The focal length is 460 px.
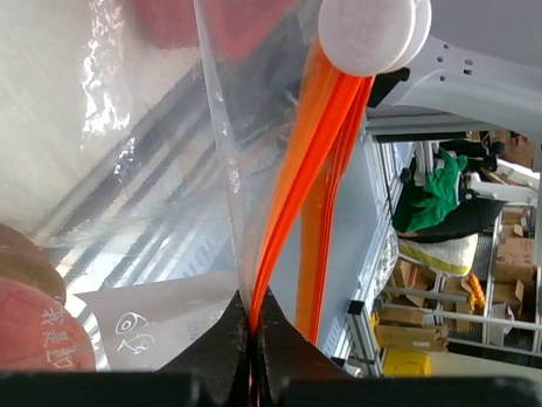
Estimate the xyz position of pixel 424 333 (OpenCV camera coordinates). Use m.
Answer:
(1.364, 1.160, 4.012)

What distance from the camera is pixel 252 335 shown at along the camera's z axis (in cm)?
10.8

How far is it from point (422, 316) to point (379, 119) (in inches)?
142.20

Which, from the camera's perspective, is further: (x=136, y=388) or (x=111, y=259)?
(x=111, y=259)

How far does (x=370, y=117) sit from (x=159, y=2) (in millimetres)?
582

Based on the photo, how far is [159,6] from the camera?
1.184ft

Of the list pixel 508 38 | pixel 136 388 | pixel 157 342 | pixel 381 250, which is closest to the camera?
pixel 136 388

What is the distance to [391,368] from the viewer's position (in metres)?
4.02

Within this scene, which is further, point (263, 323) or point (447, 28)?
point (447, 28)

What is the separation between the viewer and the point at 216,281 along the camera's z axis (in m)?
0.46

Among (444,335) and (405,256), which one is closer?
(405,256)

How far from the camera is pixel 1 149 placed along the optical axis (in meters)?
0.26

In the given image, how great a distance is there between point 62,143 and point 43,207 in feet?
0.15

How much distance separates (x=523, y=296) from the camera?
4.08 metres

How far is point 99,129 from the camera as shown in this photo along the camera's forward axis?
1.071 feet

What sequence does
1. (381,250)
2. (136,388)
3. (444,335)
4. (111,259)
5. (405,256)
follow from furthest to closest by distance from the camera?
(444,335), (405,256), (381,250), (111,259), (136,388)

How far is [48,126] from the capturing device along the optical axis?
11.44 inches

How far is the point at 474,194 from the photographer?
1443 mm

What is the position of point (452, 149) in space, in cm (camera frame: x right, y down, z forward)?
(57.2, -16.9, 146.9)

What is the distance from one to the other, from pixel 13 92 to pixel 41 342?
154mm

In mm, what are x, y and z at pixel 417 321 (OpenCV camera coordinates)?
(1330, 1069, 4110)

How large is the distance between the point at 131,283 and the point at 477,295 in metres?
4.26

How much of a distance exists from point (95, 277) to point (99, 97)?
129 mm
